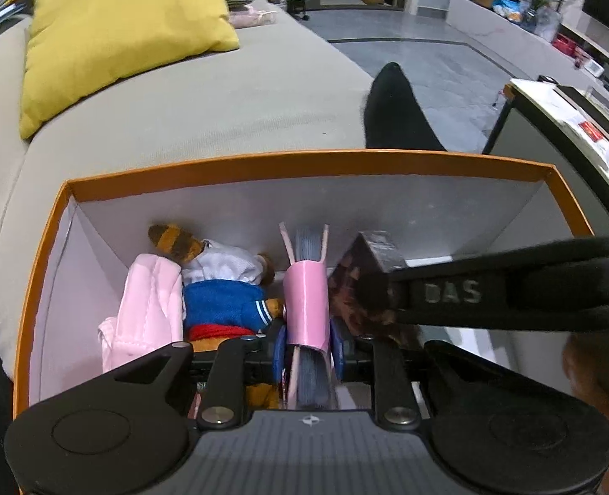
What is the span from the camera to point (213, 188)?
14.7 cm

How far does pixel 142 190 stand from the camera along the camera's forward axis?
0.139m

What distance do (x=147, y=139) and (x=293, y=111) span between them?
17.6cm

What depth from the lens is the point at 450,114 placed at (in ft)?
3.444

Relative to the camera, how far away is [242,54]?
0.438 metres

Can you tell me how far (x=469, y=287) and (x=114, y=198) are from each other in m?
0.159

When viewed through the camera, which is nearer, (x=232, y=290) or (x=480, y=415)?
(x=480, y=415)

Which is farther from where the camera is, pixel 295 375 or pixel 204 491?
pixel 295 375

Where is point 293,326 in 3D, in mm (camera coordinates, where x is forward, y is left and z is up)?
(131, 5, -34)

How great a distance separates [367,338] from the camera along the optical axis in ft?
0.332

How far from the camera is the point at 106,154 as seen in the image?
0.308 metres

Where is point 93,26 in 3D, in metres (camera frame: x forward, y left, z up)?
(0.348, 0.379, 0.391)

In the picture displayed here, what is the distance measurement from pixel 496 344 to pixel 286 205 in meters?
0.189

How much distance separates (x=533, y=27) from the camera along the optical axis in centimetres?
124.3

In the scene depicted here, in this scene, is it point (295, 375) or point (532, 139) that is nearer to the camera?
point (295, 375)

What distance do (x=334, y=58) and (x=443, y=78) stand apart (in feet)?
3.671

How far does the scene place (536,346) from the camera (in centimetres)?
17.1

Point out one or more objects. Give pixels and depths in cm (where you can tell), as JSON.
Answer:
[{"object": "beige sofa", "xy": [224, 109], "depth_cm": 34.3}, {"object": "orange-rimmed box", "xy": [291, 162], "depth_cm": 14.1}, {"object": "black-socked leg", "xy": [396, 109], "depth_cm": 30.1}, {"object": "card box", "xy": [374, 255], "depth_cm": 15.8}, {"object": "table", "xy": [579, 130]}, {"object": "yellow cushion", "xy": [121, 38], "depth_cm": 36.2}]
